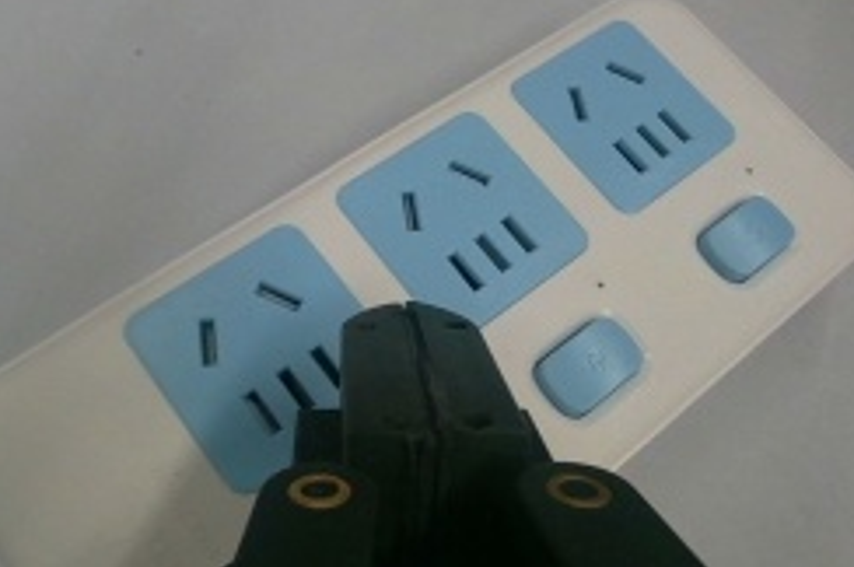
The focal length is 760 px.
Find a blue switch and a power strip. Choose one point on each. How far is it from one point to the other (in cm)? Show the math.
Blue switch: pixel (593, 362), depth: about 12.6 cm
Power strip: pixel (607, 204), depth: about 13.8 cm
Gap in the image plane: about 2.9 cm
Depth gap = 13.8 - 12.6 = 1.2 cm
Total distance = sqrt(gap in the image plane^2 + depth gap^2) = sqrt(2.9^2 + 1.2^2) = 3.1 cm
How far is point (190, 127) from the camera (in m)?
0.170
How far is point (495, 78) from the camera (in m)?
0.146
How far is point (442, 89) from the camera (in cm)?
18.0
